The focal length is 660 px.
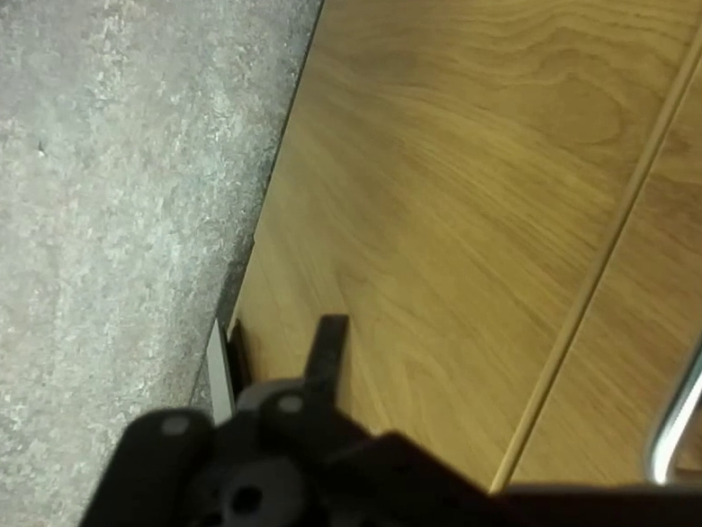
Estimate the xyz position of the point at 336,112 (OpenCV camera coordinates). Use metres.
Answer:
(-0.013, -0.134, 0.584)

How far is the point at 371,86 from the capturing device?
1.683 ft

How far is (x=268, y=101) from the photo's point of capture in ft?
2.785

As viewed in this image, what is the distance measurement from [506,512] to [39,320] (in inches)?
34.92

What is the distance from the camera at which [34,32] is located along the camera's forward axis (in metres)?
0.761

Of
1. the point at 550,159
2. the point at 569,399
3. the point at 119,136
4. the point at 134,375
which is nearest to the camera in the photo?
the point at 569,399

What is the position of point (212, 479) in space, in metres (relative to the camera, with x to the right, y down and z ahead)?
(-0.023, 0.036, 0.111)

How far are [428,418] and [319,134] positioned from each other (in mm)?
359

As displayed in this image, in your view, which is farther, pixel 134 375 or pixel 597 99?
pixel 134 375

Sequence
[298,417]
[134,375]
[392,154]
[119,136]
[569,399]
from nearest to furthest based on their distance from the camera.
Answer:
[298,417], [569,399], [392,154], [119,136], [134,375]

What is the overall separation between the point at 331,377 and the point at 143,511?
0.044 m

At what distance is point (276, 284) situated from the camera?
63.6cm

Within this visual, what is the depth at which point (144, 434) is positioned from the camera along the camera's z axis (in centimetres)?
10.8

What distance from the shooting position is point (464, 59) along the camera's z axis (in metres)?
0.373

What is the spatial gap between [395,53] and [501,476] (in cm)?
33.0

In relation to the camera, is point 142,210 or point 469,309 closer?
point 469,309

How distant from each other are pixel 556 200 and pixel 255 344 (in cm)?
45.2

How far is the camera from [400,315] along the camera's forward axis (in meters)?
0.374

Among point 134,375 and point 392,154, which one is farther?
point 134,375

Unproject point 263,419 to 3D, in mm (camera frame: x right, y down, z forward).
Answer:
(-15, 26, 113)

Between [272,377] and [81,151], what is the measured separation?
0.418 meters

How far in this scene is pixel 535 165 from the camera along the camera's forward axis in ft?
0.935

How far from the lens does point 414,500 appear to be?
86mm
